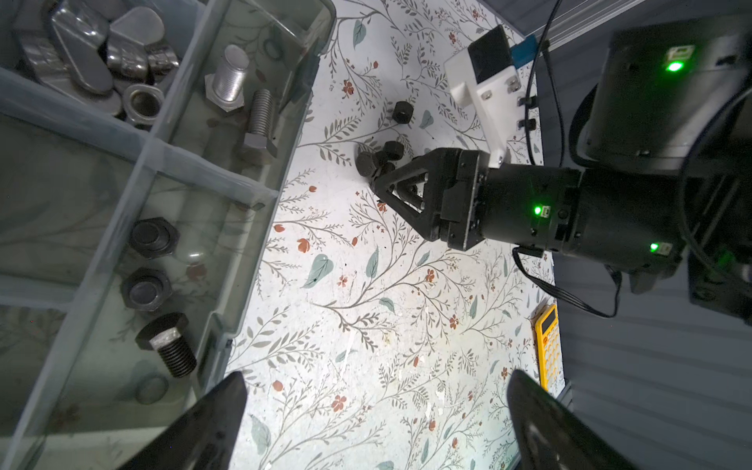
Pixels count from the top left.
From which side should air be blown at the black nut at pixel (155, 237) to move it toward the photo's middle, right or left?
left
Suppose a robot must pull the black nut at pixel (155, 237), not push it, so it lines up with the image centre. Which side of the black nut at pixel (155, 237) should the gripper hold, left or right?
right
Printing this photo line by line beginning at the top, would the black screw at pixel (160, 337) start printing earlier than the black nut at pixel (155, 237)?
no
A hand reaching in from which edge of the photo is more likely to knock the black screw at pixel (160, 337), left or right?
left
